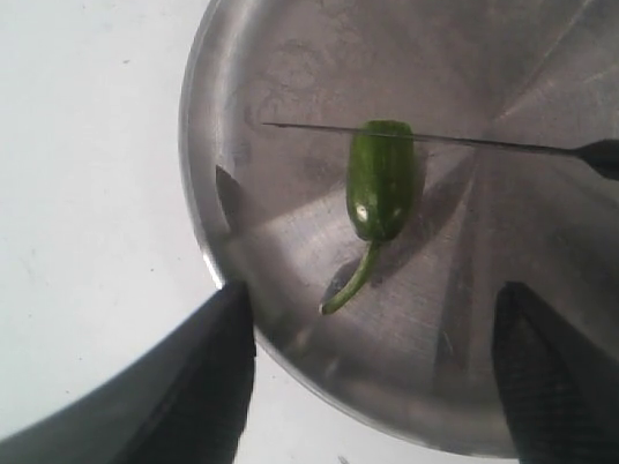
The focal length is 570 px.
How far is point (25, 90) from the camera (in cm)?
25.2
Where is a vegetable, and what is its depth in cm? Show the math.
Pixel: (381, 188)
Edges: (360, 289), (392, 120)
Span in the image = √((392 - 360)² + (289 - 120)²) = 172 px
Actual span ≈ 7.0 cm
Depth = focal length × actual span / span in the image = 570 × 7.0 / 172 = 23.2 cm
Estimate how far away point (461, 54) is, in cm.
25.6
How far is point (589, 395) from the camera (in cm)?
7.7
